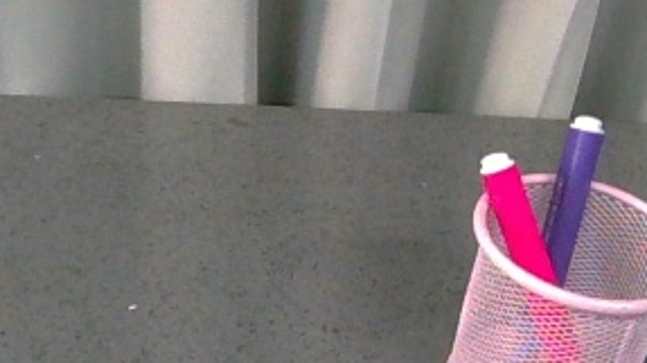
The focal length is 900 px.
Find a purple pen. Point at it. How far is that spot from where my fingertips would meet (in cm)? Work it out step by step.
Where the fingertips would meet: pixel (288, 340), depth: about 10.2 cm
Purple pen: pixel (587, 136), depth: about 36.2 cm
Forward = object depth - fingertip depth = 36.2 - 10.2 = 26.0 cm
Right of the fingertips: about 14.4 cm
Down from the fingertips: about -2.7 cm
Distance = sqrt(forward^2 + right^2 + down^2) = sqrt(26.0^2 + 14.4^2 + (-2.7)^2) = 29.8 cm
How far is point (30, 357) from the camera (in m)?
0.436
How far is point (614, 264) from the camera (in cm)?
40.3
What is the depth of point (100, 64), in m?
0.691
